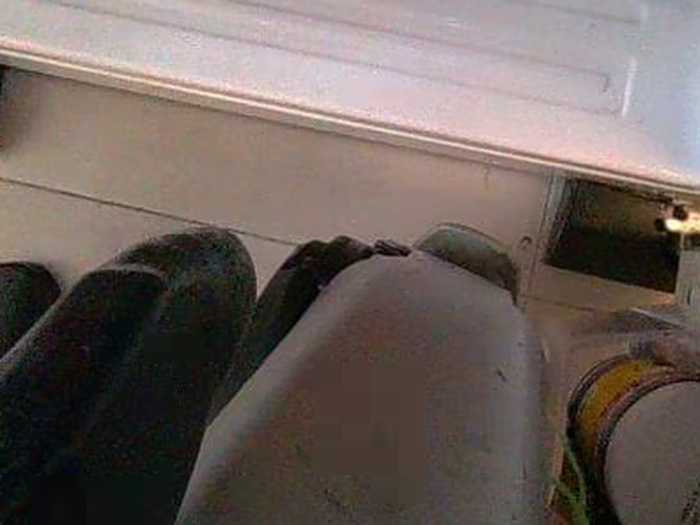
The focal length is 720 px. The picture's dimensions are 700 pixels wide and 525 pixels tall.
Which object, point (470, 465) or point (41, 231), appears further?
point (41, 231)

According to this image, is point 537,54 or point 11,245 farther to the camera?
point 11,245

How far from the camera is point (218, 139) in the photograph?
556mm

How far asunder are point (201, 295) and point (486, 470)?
0.186ft

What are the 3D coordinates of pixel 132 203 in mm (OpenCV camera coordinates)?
(-167, -47, 578)

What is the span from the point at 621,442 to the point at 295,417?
0.248 metres

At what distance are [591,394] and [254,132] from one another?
0.316 m

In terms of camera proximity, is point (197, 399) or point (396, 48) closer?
point (197, 399)

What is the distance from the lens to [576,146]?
40.3cm

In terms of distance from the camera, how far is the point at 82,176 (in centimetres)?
58.1

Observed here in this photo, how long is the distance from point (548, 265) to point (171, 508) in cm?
48.1

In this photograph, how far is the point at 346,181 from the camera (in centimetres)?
54.4

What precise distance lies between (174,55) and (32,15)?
9.2cm

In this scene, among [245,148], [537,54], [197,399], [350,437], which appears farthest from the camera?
[245,148]

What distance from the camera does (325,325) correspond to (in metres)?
0.139

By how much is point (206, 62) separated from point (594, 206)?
0.265 meters

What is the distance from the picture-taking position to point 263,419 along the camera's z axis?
0.377ft

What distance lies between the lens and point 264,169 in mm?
553

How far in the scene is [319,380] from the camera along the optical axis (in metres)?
0.123

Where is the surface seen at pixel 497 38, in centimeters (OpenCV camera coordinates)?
(8.5, -12.9, 40.2)

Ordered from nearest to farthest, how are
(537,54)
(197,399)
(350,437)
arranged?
(197,399) < (350,437) < (537,54)

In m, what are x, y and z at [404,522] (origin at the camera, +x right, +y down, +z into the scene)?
(0.008, 0.036, 0.103)

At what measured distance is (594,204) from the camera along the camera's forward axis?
0.470m
